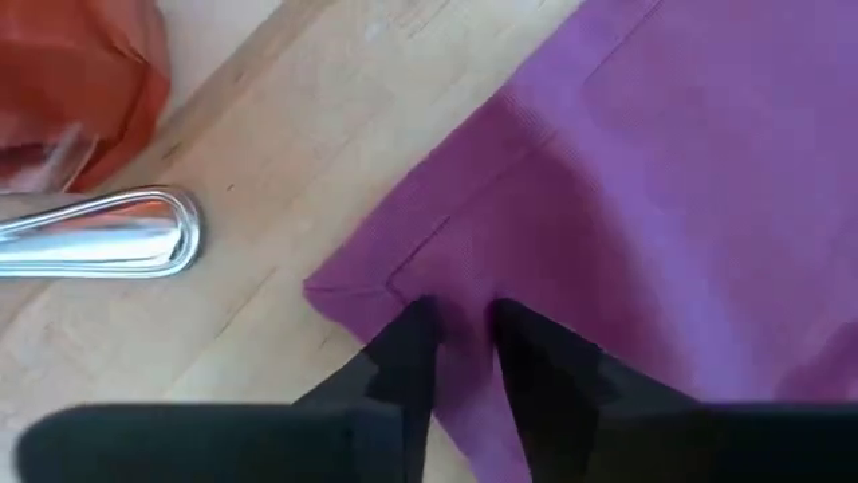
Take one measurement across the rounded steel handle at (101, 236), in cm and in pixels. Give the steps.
Real span ≈ 1.7 cm
Edges: (101, 195), (101, 278)
Span in pixels = 278 - 195 = 83 px
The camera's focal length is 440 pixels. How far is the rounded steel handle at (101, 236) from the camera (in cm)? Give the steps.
Depth = focal length × real span / span in pixels = 440 × 1.7 / 83 = 9.0 cm
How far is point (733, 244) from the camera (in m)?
0.104
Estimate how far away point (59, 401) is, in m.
0.089
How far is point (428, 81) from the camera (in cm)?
8.6
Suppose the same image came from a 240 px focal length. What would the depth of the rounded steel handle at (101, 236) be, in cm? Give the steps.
Depth = focal length × real span / span in pixels = 240 × 1.7 / 83 = 4.9 cm
